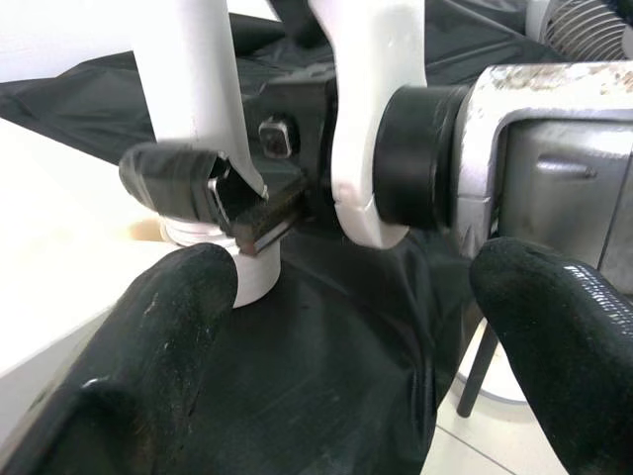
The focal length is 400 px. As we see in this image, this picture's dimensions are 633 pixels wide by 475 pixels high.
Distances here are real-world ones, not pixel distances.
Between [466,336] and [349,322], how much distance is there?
59 millimetres

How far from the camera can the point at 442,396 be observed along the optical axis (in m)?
0.172

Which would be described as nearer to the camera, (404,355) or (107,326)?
(107,326)

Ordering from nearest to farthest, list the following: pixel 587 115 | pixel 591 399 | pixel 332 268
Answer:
pixel 591 399 < pixel 587 115 < pixel 332 268

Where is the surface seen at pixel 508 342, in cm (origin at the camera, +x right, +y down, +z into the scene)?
(4.1, 2.3, 8.5)

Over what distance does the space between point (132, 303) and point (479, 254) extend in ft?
0.250

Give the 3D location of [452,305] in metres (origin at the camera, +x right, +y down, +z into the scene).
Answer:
(0.070, 0.035, 0.208)

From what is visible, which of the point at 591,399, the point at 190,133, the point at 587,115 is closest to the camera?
the point at 591,399

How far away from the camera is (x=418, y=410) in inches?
6.49

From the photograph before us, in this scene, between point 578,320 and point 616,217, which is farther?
point 616,217

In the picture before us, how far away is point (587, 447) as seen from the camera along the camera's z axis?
63 millimetres

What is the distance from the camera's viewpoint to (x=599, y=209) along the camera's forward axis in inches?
3.66

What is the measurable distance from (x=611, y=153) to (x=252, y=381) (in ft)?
0.488

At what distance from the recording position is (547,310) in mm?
72

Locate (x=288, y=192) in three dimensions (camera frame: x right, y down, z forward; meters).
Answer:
(-0.010, -0.015, 0.133)

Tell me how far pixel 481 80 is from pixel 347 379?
0.418ft

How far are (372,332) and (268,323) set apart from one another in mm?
51

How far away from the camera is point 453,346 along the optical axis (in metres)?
0.189

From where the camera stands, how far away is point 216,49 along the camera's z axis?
0.468 feet

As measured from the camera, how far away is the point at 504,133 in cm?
10.0

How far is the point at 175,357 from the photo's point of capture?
0.214ft

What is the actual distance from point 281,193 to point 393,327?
0.323ft

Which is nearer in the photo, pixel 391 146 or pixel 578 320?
pixel 578 320
